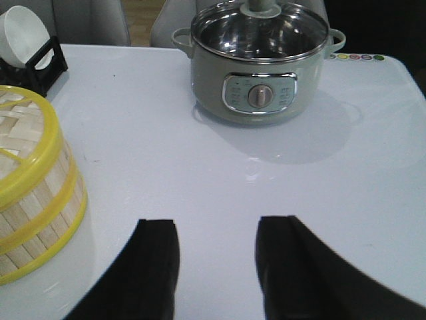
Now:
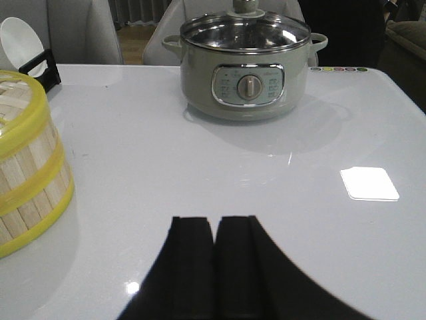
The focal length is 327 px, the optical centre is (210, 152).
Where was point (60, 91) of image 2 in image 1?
[67, 81]
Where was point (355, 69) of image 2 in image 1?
[372, 56]
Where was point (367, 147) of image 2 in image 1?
[376, 157]
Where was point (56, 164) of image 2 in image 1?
[71, 185]
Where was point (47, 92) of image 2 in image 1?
[55, 81]
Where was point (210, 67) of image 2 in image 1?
[221, 74]
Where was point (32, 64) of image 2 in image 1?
[39, 57]
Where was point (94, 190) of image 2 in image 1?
[106, 202]
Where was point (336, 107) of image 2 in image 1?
[348, 106]
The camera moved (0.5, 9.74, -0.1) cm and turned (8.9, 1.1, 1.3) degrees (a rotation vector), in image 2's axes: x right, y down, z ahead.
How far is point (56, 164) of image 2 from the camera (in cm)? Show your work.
Match in image 1: (71, 185)
Lens distortion: small
Without the rotation = (71, 185) rotated by (-8.9, -1.1, -1.3) degrees = (61, 241)
Shift in y = 241 − 164 = 77 px
Pixels from centre = 241 − 152 = 89 px
Depth = (focal length × move down − pixels from centre × move ahead) ÷ shift = (327 × 9.74 − 89 × (-0.1)) ÷ 77 = (3184.98 − (-8.9)) ÷ 77 = 3193.88 ÷ 77 = 41.5 cm
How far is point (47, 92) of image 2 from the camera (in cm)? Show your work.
Match in image 1: (55, 81)
Lens distortion: small
Without the rotation = (55, 81) rotated by (-8.9, -1.1, -1.3) degrees = (50, 136)
Shift in y = 136 − 92 = 44 px
Pixels from centre = 136 − 152 = -16 px
Depth = (focal length × move down − pixels from centre × move ahead) ÷ shift = (327 × 9.74 − (-16) × (-0.1)) ÷ 44 = (3184.98 − 1.6) ÷ 44 = 3183.38 ÷ 44 = 72.3 cm
